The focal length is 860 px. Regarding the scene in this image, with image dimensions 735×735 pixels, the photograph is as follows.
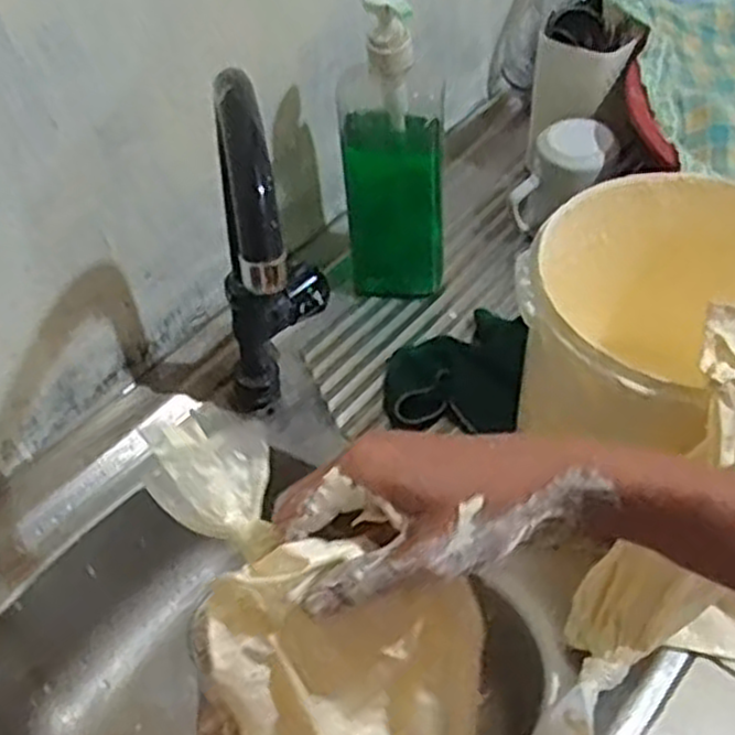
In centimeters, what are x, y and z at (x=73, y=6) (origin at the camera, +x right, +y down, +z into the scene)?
(-18.4, -22.4, 54.8)

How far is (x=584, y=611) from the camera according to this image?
58.5cm

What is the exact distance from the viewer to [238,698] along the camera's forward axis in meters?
0.376

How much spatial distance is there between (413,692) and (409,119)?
1.582 ft

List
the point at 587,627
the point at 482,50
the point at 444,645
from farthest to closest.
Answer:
1. the point at 482,50
2. the point at 587,627
3. the point at 444,645

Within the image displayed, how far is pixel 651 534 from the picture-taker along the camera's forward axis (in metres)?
0.365

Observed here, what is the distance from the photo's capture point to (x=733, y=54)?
0.903 metres

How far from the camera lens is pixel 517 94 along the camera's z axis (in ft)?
3.518

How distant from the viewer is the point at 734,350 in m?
0.491

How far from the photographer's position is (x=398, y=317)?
2.818ft

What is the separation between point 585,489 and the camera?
347 mm

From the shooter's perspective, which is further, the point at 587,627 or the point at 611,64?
the point at 611,64

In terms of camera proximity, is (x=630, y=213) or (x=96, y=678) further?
(x=96, y=678)

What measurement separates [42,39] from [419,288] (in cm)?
42.2

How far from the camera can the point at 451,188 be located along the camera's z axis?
3.270 ft

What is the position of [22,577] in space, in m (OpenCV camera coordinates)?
(-0.272, 0.166, 0.656)

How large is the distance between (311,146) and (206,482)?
0.477m

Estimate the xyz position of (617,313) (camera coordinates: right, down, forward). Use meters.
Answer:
(0.200, -0.042, 0.697)

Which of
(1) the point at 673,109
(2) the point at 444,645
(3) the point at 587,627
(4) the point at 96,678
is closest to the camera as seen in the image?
(2) the point at 444,645

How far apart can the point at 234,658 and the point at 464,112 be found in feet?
2.683

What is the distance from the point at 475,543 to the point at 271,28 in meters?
0.515

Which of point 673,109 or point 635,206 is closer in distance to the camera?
point 635,206

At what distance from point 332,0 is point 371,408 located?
0.347m
